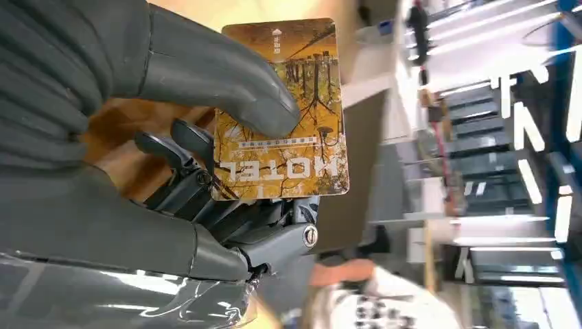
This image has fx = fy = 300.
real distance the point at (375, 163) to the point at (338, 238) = 11.4 centimeters
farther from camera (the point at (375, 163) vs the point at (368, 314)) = The point at (368, 314)
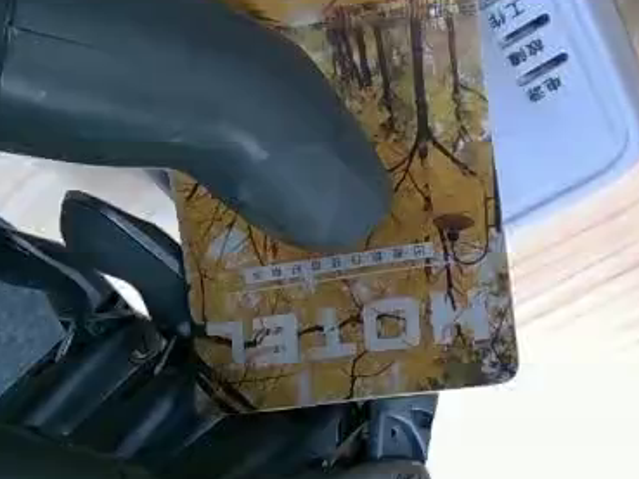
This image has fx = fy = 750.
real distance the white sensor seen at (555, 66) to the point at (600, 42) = 1.0 centimeters
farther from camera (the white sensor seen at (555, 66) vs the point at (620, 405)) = The point at (620, 405)
